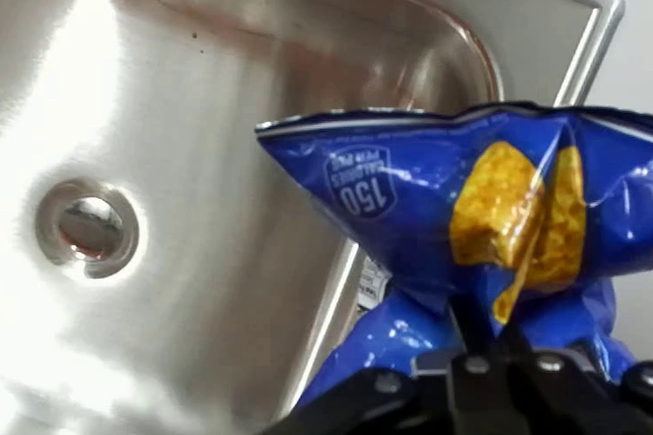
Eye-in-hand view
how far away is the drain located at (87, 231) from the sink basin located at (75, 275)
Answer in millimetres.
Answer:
Just about 30 mm.
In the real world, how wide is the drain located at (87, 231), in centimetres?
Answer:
It's about 6.5 cm across.
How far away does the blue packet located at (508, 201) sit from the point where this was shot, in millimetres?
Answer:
139 mm or so.
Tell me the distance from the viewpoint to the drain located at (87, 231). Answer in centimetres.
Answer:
Close to 41.0 cm.
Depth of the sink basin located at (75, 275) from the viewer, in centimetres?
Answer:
Looks like 41.5 cm.
